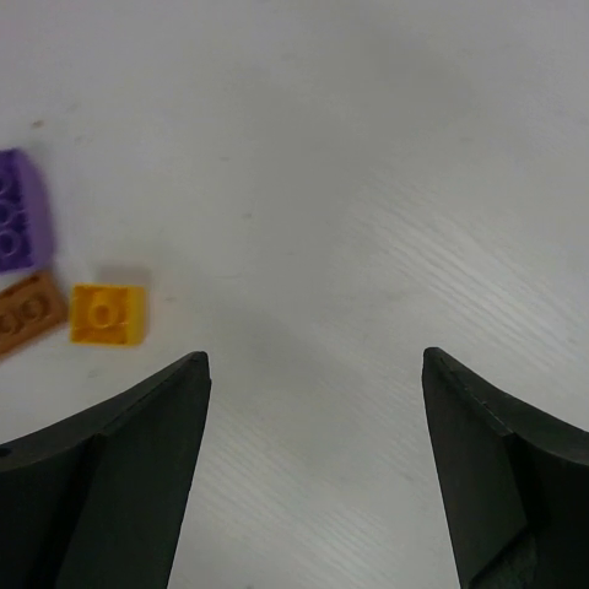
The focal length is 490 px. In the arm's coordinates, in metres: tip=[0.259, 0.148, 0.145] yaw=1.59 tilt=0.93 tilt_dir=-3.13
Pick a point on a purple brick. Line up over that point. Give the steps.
Purple brick: at (6, 195)
Where the gripper would land: (321, 344)
Error right in the image ~ -0.164 m
Error up in the image ~ 0.080 m
Image right, in the arm's axes = (cos(yaw), sin(yaw)) = (cos(1.59), sin(1.59)) = (-0.019, 1.000)
Image up, in the arm's axes = (-sin(yaw), cos(yaw)) = (-1.000, -0.019)
Move = error right * image right + error up * image up = -0.164 * (-0.019, 1.000) + 0.080 * (-1.000, -0.019) = (-0.077, -0.166) m
New position = tip + move = (0.259, 0.148) + (-0.077, -0.166) = (0.182, -0.018) m
Length of the move = sqrt((-0.077)**2 + (-0.166)**2) = 0.183 m
Already lined up (within 0.02 m)? 0.183 >= 0.02, so no
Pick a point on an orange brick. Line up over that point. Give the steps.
Orange brick: at (28, 309)
Where the gripper would land: (321, 344)
Error right in the image ~ -0.161 m
Error up in the image ~ 0.020 m
Image right, in the arm's axes = (cos(yaw), sin(yaw)) = (cos(1.59), sin(1.59)) = (-0.019, 1.000)
Image up, in the arm's axes = (-sin(yaw), cos(yaw)) = (-1.000, -0.019)
Move = error right * image right + error up * image up = -0.161 * (-0.019, 1.000) + 0.020 * (-1.000, -0.019) = (-0.017, -0.161) m
New position = tip + move = (0.259, 0.148) + (-0.017, -0.161) = (0.242, -0.013) m
Length of the move = sqrt((-0.017)**2 + (-0.161)**2) = 0.162 m
Already lined up (within 0.02 m)? 0.162 >= 0.02, so no
